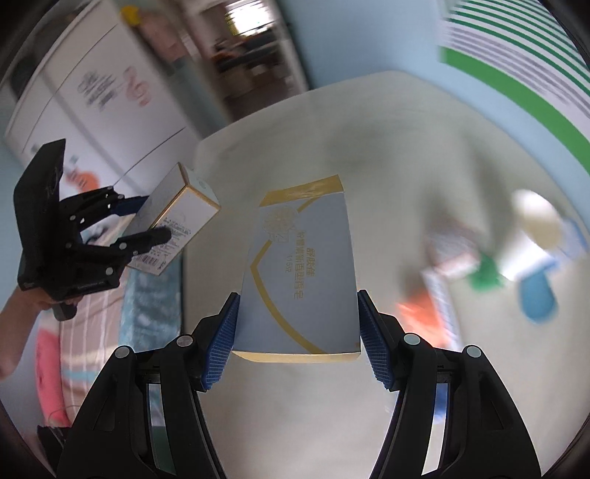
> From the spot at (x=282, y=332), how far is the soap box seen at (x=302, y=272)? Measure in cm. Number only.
3
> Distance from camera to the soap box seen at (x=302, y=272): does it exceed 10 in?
No
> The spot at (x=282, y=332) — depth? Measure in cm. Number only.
9
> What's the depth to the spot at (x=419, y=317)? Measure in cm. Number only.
19
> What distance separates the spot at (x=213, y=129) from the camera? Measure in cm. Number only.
193
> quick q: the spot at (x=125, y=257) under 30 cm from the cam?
Yes
